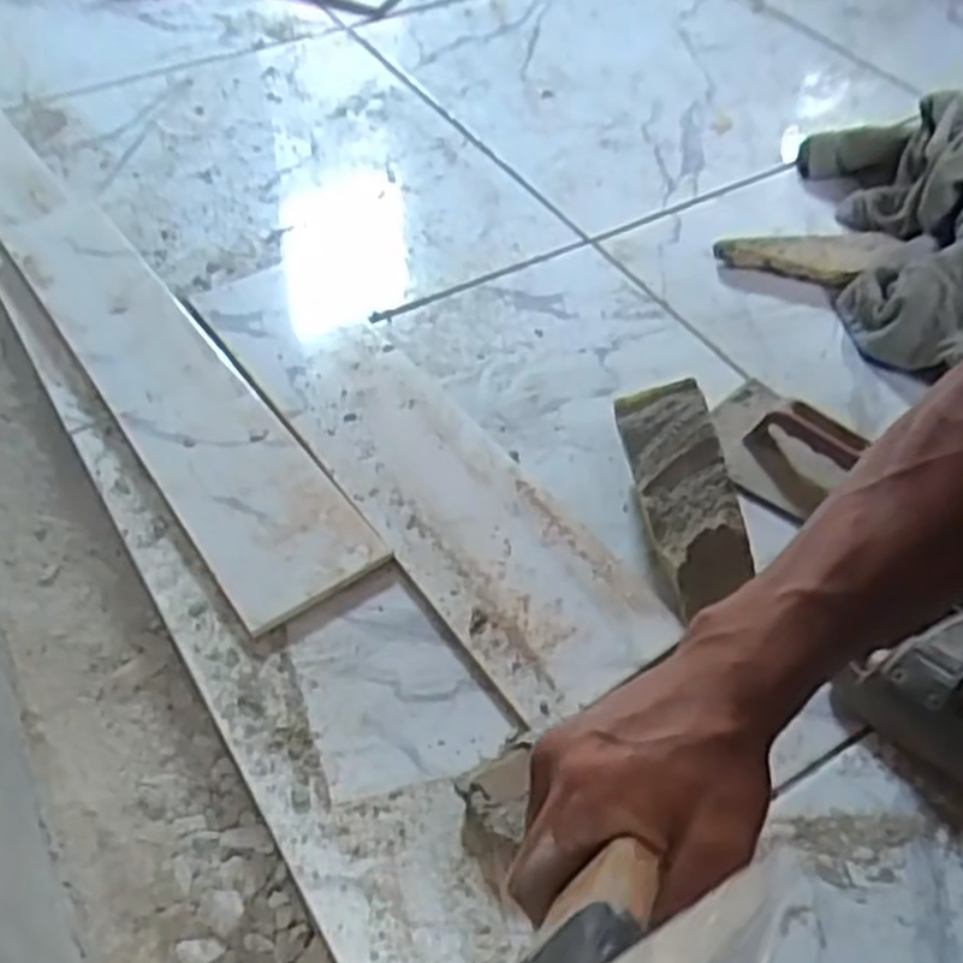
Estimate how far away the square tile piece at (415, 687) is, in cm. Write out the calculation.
Endpoints: (338, 597), (452, 782)
Real size ≈ 13.8 cm
Size in the image = √((452 - 338)² + (782 - 597)²) = 217 px
Focal length ≈ 940 px
Depth = focal length × real size / size in the image = 940 × 13.8 / 217 = 59.8 cm
